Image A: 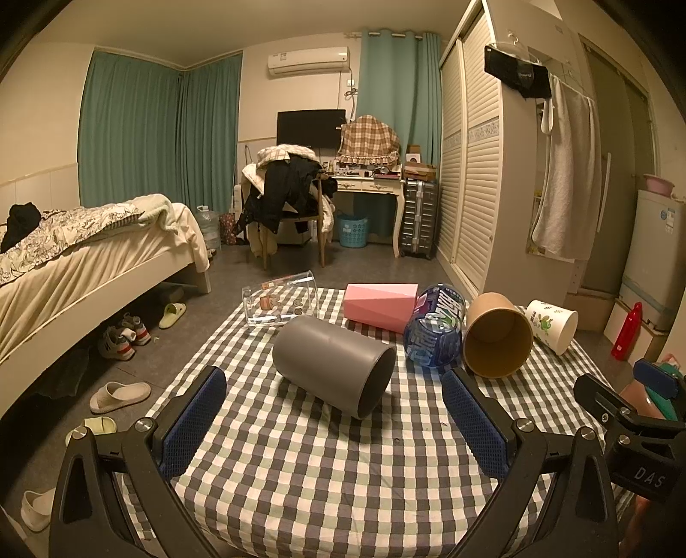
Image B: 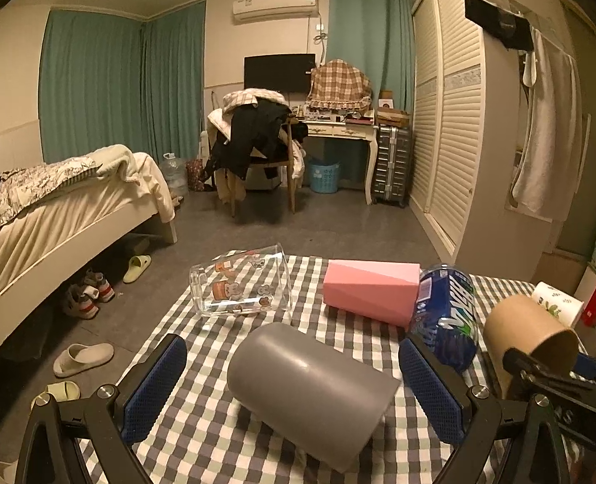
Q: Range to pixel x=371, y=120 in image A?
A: About 2181 mm.
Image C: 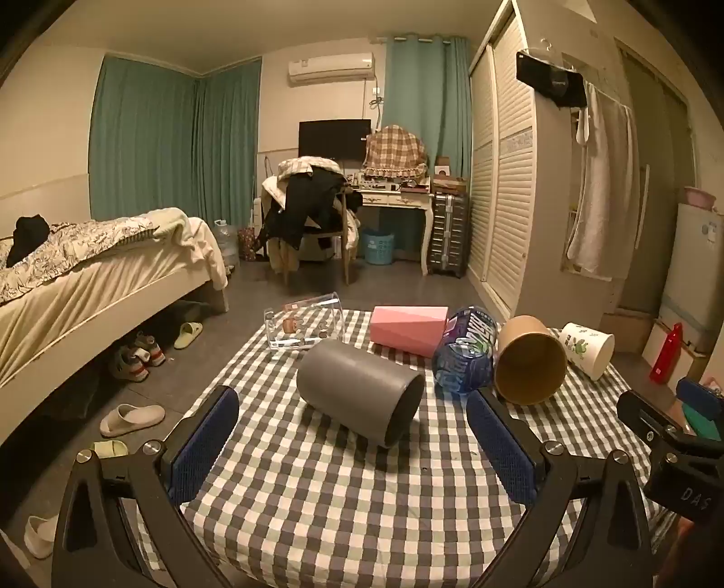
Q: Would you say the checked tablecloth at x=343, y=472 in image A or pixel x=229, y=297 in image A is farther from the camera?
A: Pixel x=229, y=297 in image A is further away.
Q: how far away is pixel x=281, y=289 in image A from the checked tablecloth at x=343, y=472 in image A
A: I get 227 mm.
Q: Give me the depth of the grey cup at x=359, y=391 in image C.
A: It's roughly 209 mm from the lens.
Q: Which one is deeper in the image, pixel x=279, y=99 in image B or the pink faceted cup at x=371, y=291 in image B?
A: Pixel x=279, y=99 in image B is deeper.
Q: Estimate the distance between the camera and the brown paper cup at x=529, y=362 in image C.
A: 299 mm from the camera.
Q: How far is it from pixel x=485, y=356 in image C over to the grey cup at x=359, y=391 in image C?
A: I get 133 mm.
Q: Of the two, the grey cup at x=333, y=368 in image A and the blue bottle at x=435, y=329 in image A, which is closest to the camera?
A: The grey cup, it seems.
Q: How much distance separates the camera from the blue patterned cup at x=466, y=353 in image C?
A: About 260 mm.
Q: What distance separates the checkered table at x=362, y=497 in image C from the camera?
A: Close to 172 mm.
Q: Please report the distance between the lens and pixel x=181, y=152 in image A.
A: Approximately 2691 mm.
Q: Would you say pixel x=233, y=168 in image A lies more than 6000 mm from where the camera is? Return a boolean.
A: false
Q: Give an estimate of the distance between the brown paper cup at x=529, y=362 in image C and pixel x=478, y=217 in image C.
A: Around 2112 mm, point to point.
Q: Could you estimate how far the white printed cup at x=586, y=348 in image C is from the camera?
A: 278 mm.
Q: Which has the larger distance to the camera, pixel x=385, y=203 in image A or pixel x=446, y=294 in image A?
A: The more distant is pixel x=385, y=203 in image A.
